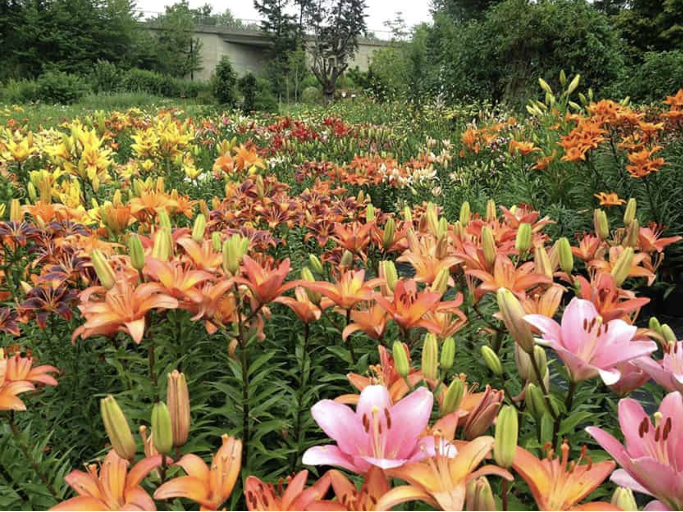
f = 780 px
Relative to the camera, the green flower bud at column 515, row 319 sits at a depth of 982 mm.
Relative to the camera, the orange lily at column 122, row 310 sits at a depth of 1079 mm.
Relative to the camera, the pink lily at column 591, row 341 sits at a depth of 948 mm.
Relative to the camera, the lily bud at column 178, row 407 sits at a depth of 930 mm.
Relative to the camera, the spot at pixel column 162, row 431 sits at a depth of 886 mm.
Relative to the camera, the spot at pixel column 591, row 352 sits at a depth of 949 mm.
